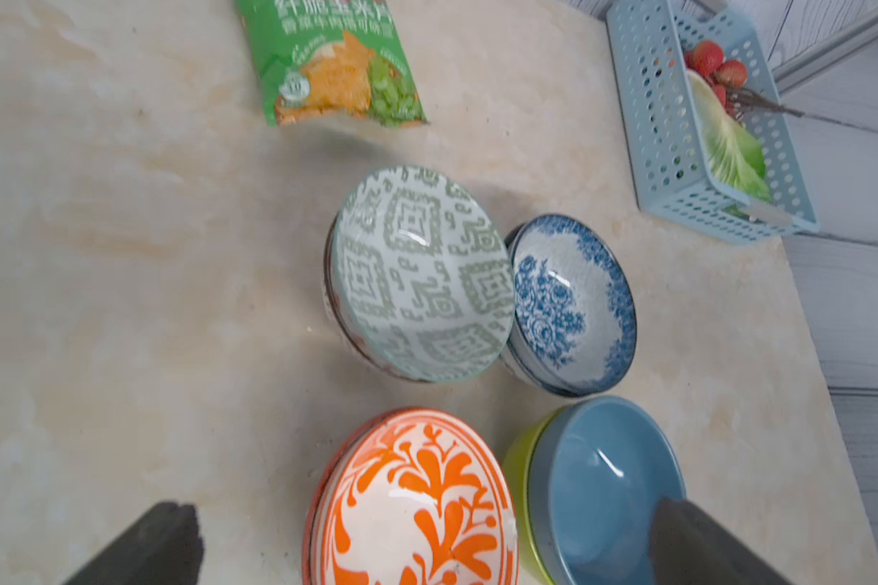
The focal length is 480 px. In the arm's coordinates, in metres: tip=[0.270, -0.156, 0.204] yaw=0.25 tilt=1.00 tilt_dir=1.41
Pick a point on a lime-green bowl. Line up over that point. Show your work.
Lime-green bowl: at (519, 480)
Where the gripper would land: (208, 478)
Error right in the image ≈ 0.164 m
Error up in the image ≈ -0.003 m
Image right, in the arm's axes = (cos(yaw), sin(yaw)) = (cos(0.25), sin(0.25)) = (0.969, 0.247)
Image up, in the arm's axes = (-sin(yaw), cos(yaw)) = (-0.247, 0.969)
Move = error right × image right + error up × image up = 0.164 × (0.969, 0.247) + (-0.003) × (-0.247, 0.969) = (0.160, 0.038) m
Goal = tip + move = (0.270, -0.156) + (0.160, 0.038) = (0.430, -0.118) m
Length of the move = √(0.160² + 0.038²) = 0.164 m
Already lined up (within 0.02 m)? 0.164 ≥ 0.02, so no
